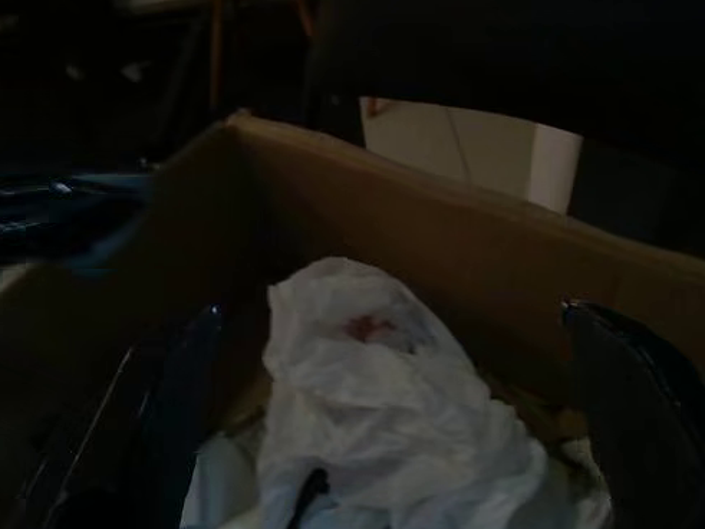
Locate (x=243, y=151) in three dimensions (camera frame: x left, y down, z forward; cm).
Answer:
(8.9, -9.2, 47.7)

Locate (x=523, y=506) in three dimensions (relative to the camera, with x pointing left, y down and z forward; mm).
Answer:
(-88, 124, 310)

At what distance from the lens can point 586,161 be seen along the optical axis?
2.178ft

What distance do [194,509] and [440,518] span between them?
0.191 metres

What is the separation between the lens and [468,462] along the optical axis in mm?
312

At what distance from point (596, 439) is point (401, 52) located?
43.5cm

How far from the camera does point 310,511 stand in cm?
36.3

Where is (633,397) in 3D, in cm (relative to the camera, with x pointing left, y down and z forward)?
(-4.1, 1.9, 8.7)

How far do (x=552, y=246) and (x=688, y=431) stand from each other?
28.9 centimetres

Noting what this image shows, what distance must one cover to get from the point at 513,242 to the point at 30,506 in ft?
1.094

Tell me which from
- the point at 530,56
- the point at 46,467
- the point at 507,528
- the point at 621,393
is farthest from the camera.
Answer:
the point at 530,56

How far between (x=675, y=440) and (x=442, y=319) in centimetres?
39.5

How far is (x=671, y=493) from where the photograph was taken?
76 mm

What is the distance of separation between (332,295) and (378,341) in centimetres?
4.5

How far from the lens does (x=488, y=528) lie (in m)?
0.306

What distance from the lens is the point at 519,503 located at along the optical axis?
1.008 feet

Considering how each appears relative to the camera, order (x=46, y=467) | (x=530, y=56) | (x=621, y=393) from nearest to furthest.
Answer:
(x=46, y=467)
(x=621, y=393)
(x=530, y=56)

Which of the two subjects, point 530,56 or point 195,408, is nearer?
point 195,408

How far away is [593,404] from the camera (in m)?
0.100

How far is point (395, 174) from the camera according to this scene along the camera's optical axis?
39.1 cm

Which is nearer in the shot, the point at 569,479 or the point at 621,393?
the point at 621,393

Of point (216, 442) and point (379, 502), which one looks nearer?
point (379, 502)

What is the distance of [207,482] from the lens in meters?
0.429
